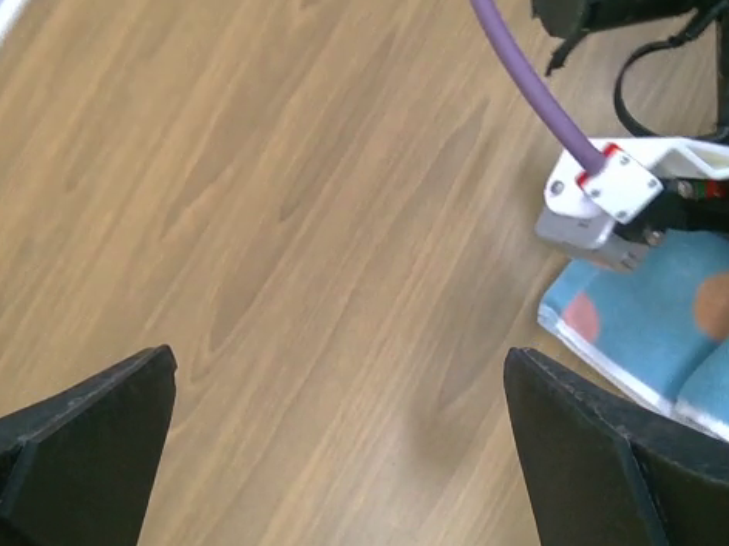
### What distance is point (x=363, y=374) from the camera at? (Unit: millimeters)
358 mm.

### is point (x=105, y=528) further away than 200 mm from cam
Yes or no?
No.

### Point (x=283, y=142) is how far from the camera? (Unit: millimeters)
408 mm.

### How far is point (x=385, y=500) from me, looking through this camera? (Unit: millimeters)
338 mm.

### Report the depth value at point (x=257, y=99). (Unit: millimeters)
421 mm.

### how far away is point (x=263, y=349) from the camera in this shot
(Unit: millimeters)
377 mm.

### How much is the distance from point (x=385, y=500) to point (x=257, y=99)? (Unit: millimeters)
276 mm.

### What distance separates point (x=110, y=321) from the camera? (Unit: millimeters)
409 mm.

